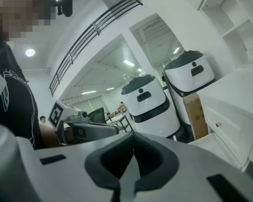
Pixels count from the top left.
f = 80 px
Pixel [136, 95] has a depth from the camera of 884 mm.
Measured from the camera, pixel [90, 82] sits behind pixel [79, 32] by 1814 mm.
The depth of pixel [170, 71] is 781 mm.
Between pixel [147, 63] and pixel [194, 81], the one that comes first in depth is pixel [194, 81].
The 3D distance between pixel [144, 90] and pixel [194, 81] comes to 563 mm.
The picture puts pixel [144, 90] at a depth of 853 mm.
